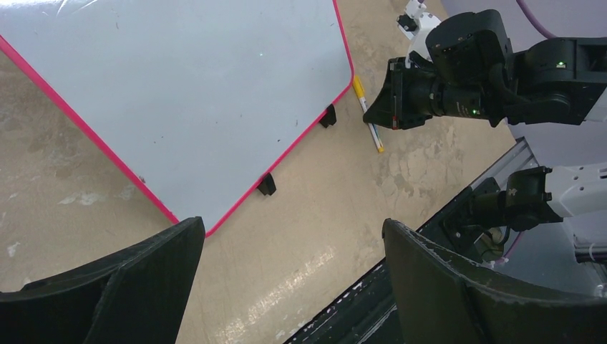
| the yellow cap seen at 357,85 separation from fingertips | 17.0 inches |
